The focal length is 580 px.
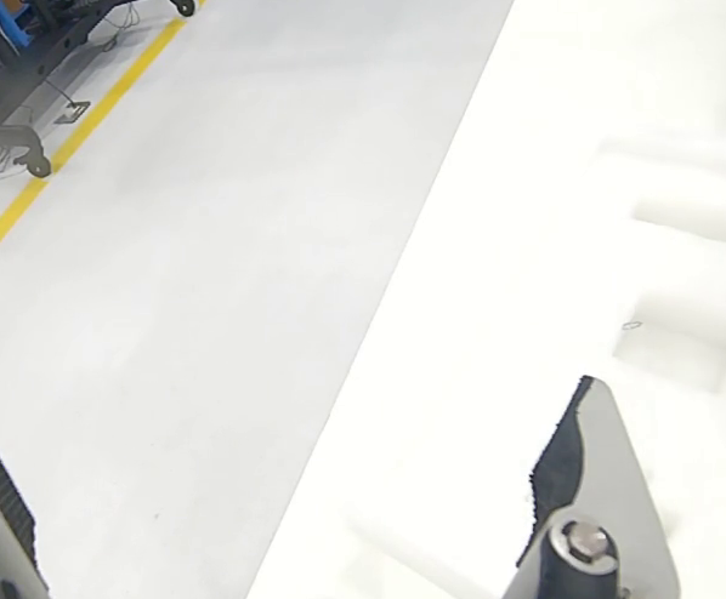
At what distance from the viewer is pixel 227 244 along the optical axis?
4.565ft

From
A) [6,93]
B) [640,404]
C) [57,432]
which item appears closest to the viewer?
[640,404]

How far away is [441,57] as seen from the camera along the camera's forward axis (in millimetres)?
1712

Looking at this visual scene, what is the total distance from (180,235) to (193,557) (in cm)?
82.9

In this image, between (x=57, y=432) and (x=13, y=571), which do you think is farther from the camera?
(x=57, y=432)

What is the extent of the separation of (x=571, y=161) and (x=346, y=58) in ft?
5.18

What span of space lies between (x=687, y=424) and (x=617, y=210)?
0.14m

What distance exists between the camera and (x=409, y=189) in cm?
138.4

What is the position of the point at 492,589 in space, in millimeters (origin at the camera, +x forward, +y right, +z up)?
(237, 53, -119)

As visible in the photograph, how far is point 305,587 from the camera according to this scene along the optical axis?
27.7 cm

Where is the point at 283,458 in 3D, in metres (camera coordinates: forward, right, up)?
(0.995, -0.137, -0.279)

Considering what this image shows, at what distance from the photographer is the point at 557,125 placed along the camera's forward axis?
474 mm

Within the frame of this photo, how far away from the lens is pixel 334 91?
67.71 inches

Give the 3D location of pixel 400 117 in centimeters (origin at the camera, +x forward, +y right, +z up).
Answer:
(157.4, 9.2, 46.9)

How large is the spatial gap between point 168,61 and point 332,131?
929mm

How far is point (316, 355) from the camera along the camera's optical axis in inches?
44.27

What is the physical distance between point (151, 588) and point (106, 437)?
0.34 m

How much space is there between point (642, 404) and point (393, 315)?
14.7cm

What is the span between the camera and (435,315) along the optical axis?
1.220ft

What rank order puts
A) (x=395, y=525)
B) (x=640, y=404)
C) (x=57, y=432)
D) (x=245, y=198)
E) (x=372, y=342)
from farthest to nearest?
(x=245, y=198) → (x=57, y=432) → (x=372, y=342) → (x=640, y=404) → (x=395, y=525)

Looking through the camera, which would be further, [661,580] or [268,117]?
[268,117]

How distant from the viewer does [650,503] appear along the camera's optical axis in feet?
0.32

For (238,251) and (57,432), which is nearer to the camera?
(57,432)
